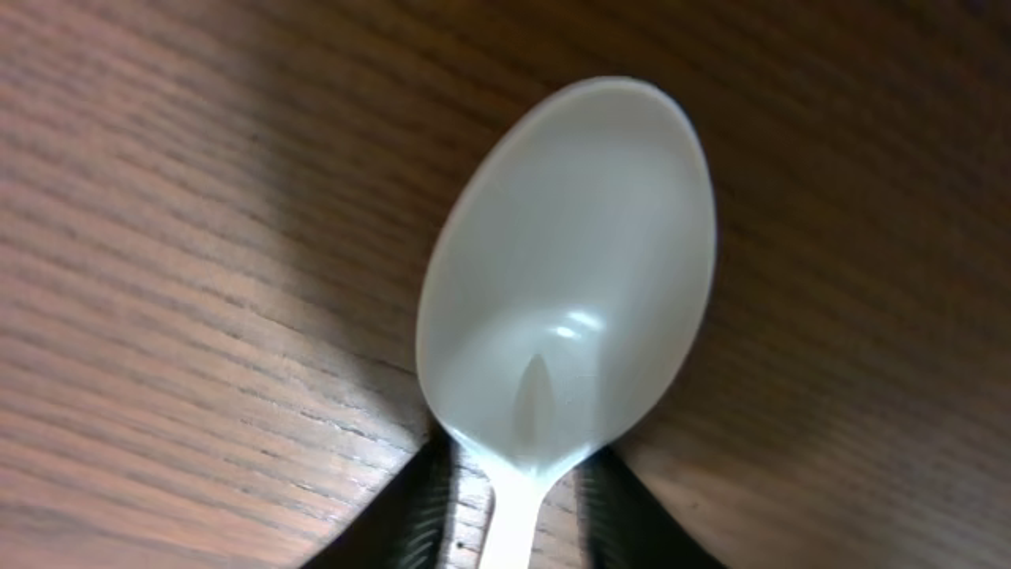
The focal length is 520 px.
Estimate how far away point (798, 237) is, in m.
0.076
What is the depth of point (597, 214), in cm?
7.0
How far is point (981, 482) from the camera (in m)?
0.099
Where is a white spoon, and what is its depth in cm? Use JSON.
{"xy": [571, 275], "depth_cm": 7.4}
